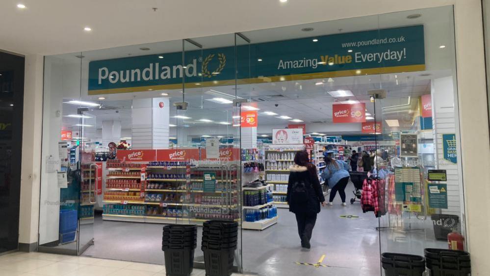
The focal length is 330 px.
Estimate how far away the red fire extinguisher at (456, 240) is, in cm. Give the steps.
Edges: (455, 231), (455, 250)
True size ≈ 20.3 cm
Size in pixels = 250 - 231 = 19 px
Depth = focal length * true size / size in pixels = 330 * 20.3 / 19 = 352.6 cm
